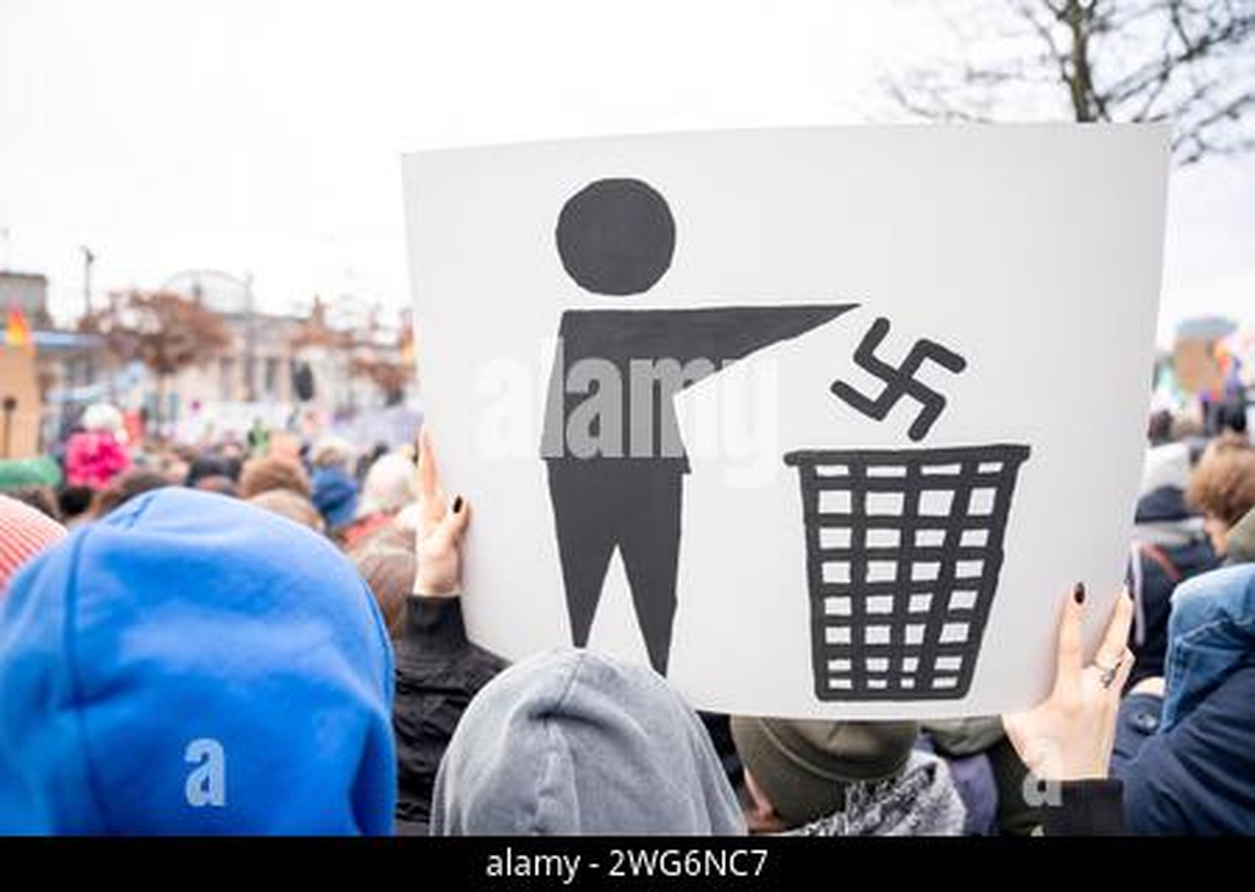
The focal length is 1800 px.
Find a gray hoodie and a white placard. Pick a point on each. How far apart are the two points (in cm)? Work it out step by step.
Gray hoodie: at (581, 756), depth: about 145.2 cm
White placard: at (807, 411), depth: about 175.2 cm
Offset in the image plane: about 35.5 cm
Depth offset = 175.2 - 145.2 = 30.0 cm
Straight-line distance = sqrt(offset in the image plane^2 + depth offset^2) = sqrt(35.5^2 + 30.0^2) = 46.5 cm
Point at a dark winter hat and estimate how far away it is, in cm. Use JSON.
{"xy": [818, 759], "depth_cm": 196.3}
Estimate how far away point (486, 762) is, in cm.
145.4
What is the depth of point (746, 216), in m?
1.743
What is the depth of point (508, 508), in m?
1.834
